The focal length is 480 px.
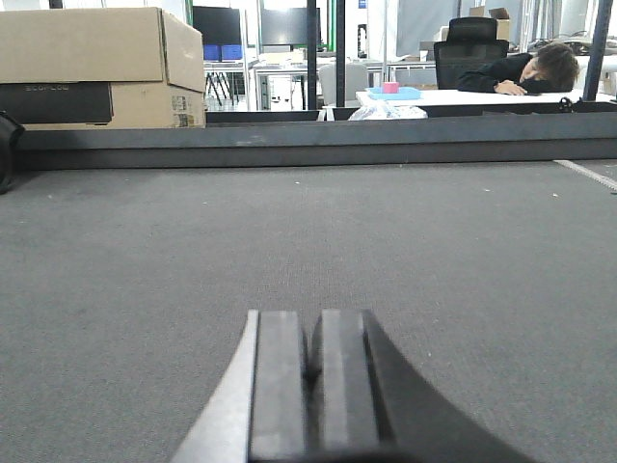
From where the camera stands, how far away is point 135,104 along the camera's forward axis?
2.957ft

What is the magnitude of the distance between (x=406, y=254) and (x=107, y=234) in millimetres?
374

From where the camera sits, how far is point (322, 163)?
90.1cm

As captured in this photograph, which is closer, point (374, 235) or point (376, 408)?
point (376, 408)

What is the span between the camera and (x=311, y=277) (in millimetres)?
483

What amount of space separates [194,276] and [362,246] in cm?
19.1

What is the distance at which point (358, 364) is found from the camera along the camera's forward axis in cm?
9.0

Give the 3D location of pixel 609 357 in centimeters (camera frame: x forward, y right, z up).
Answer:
(35.3, 22.3, -10.4)

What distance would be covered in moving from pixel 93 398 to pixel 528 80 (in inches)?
94.04

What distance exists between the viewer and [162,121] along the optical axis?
91.0 cm

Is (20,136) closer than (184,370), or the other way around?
(184,370)

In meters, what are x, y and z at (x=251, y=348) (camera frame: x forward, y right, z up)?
(0.096, -0.011, -0.027)

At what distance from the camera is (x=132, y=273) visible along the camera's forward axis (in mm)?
507

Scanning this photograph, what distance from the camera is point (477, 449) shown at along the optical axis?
0.067 m

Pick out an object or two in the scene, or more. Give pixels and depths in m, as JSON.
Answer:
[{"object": "person", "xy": [524, 70], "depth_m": 2.303}, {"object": "wide dark grey woven belt", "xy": [288, 231], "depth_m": 0.602}]

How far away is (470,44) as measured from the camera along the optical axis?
2911 mm

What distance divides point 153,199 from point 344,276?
39.2cm

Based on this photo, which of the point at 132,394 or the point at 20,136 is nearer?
the point at 132,394
